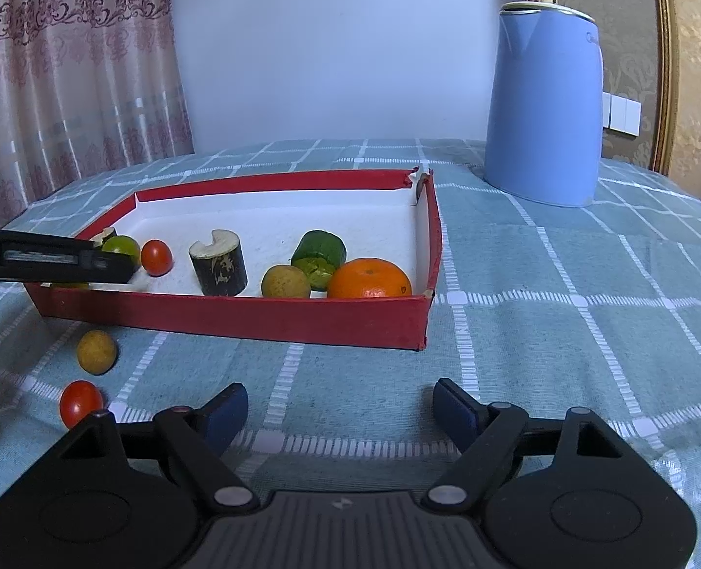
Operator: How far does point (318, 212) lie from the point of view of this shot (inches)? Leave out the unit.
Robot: 13.0
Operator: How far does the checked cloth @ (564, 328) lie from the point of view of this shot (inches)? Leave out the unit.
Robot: 7.5
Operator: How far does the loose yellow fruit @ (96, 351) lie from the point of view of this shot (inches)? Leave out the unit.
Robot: 6.7
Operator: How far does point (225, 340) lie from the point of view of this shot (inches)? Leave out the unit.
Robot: 7.9
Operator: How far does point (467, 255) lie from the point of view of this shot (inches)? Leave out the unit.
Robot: 10.4
